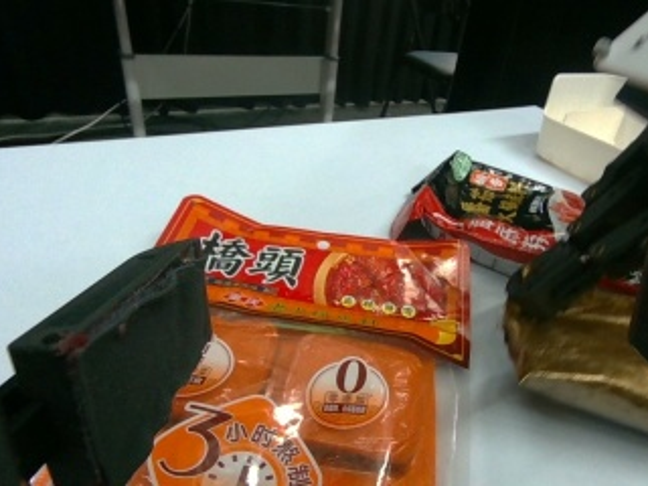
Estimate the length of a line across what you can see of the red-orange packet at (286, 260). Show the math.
True span ≈ 18.5 cm
Endpoints: (165, 231), (468, 305)
Span in the image = √((468 − 165)² + (305 − 231)²) = 312 px
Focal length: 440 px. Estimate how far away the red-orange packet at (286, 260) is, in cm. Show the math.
Distance from the camera = focal length × true span ÷ span in the image = 440 × 18.5 ÷ 312 = 26.1 cm
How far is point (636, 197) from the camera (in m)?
0.21
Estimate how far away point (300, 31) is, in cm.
205.8
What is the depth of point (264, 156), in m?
0.42
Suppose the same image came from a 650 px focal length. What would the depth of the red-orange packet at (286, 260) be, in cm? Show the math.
Distance from the camera = focal length × true span ÷ span in the image = 650 × 18.5 ÷ 312 = 38.5 cm
